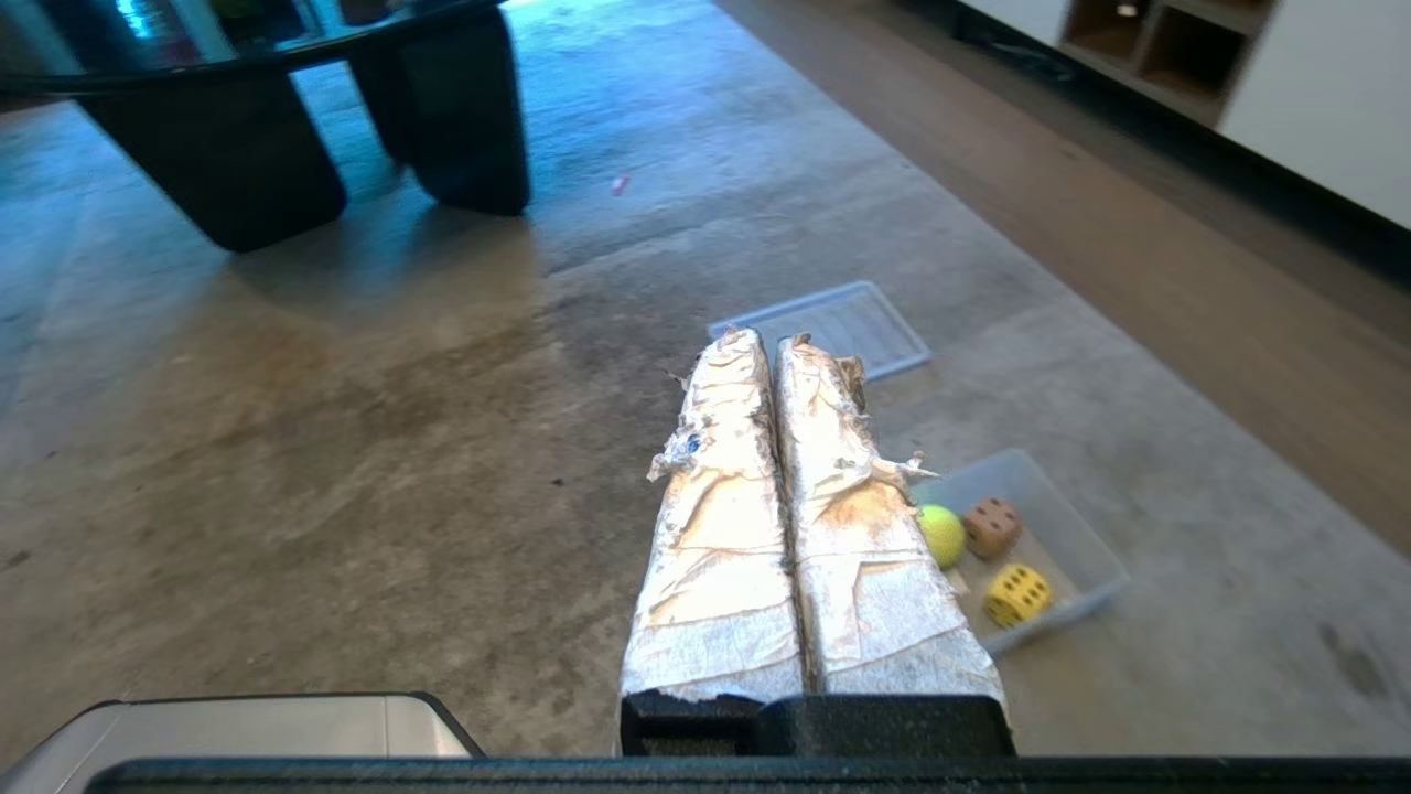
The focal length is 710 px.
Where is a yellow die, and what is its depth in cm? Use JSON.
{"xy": [1021, 597], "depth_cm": 70.5}
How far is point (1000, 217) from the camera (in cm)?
122.5
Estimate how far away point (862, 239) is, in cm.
119.7
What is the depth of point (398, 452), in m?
0.951
